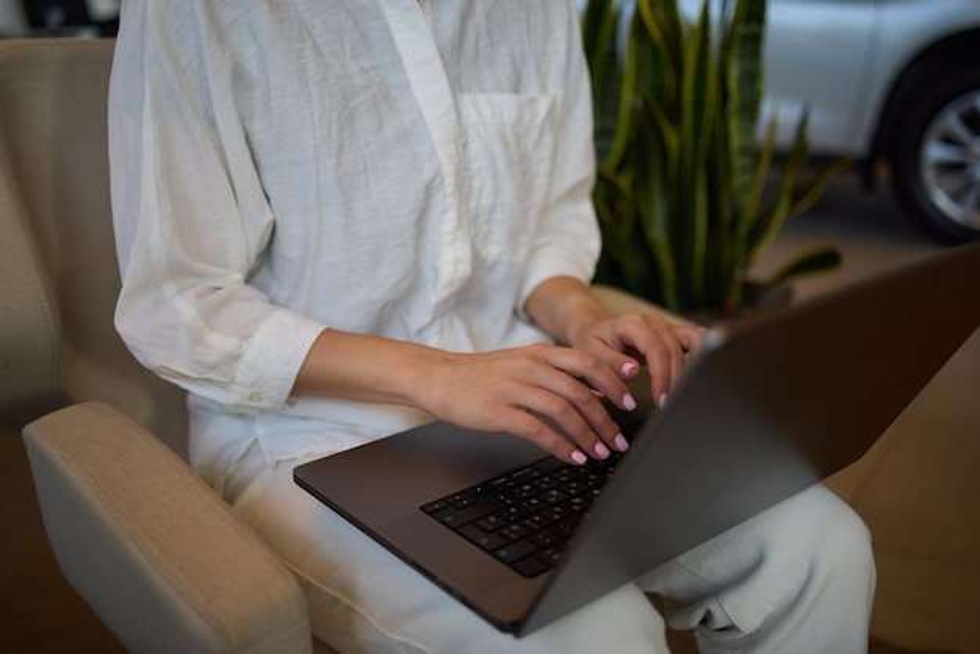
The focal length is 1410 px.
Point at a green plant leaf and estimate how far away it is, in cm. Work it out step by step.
Location: (805, 265)
Edges: (760, 283), (839, 252)
Size in pixels = √((839 − 760)² + (283 − 252)²) = 85 px
Physical size ≈ 13.9 cm
Distance from the camera = focal length × physical size / size in pixels = 1410 × 13.9 / 85 = 230.6 cm
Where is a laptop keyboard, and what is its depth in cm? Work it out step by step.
Location: (525, 510)
Edges: (454, 531), (614, 470)
Size in pixels = √((614 − 454)² + (531 − 470)²) = 171 px
Physical size ≈ 12.7 cm
Distance from the camera = focal length × physical size / size in pixels = 1410 × 12.7 / 171 = 104.7 cm
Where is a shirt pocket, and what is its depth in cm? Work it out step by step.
Location: (508, 169)
Edges: (500, 260), (511, 96)
Size in pixels = √((511 − 500)² + (260 − 96)²) = 164 px
Physical size ≈ 15.4 cm
Distance from the camera = focal length × physical size / size in pixels = 1410 × 15.4 / 164 = 132.4 cm
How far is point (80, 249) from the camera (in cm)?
128.6
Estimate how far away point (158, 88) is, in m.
1.10
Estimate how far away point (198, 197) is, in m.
1.12
